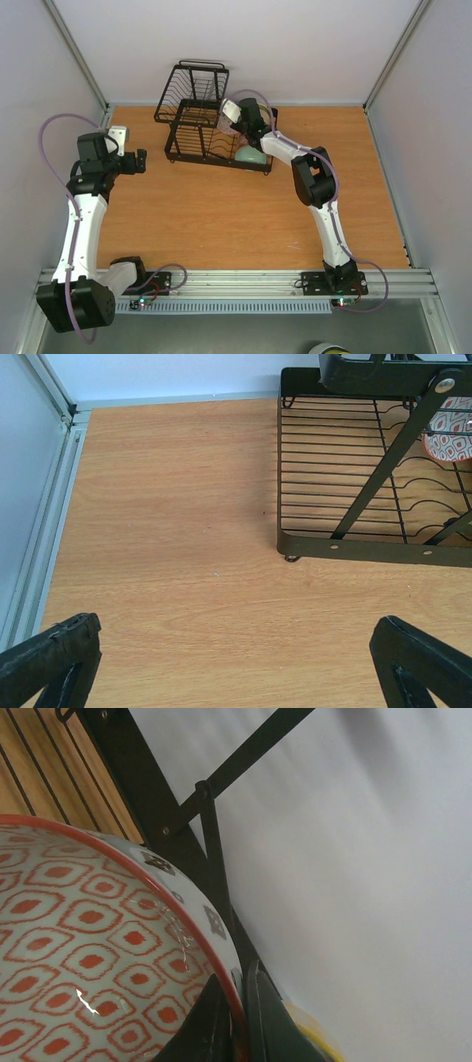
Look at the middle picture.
Prompt: I need to know whether the patterned bowl at 449,437 is less than 20 centimeters from the hand's fingertips.
[1] No
[2] Yes
Response: [1]

